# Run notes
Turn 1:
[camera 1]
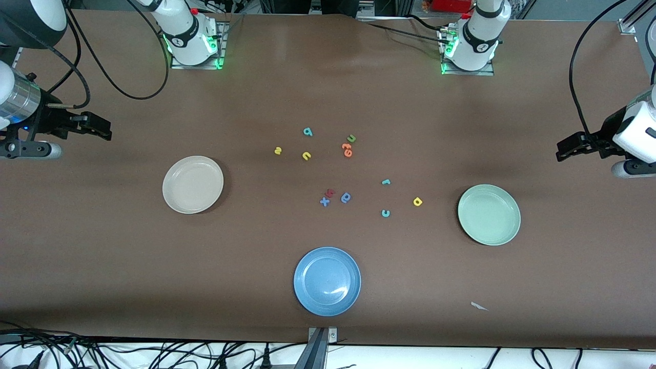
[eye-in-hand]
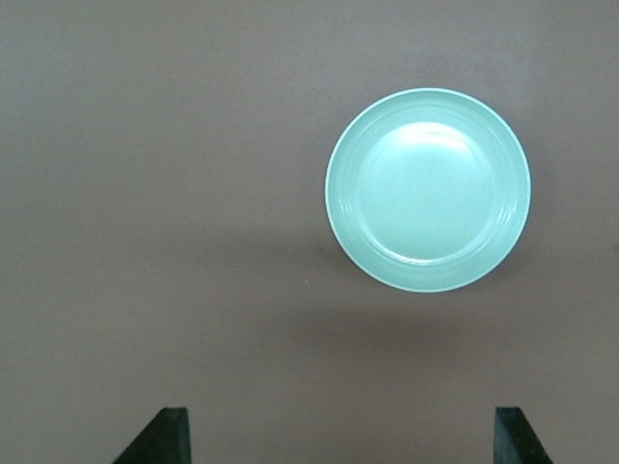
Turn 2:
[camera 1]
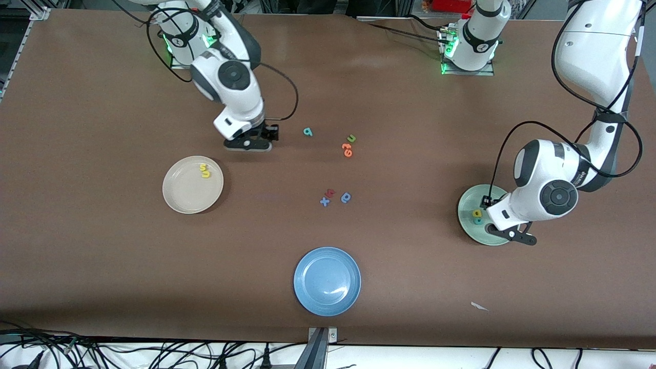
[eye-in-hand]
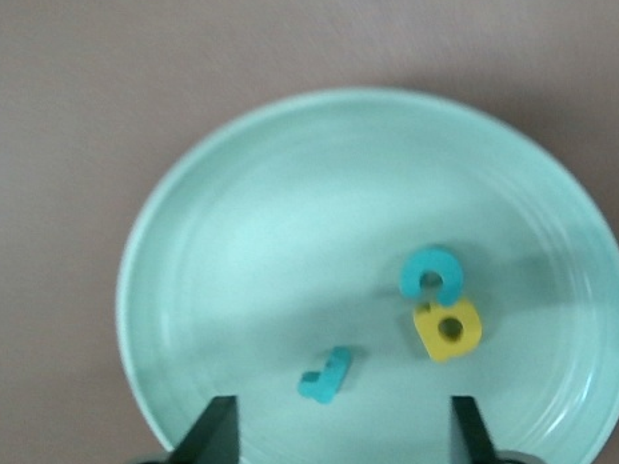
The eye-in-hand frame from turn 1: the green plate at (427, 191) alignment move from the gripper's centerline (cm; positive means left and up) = (-6.1, 6.3)
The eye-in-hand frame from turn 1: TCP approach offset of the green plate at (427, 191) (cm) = 35.9
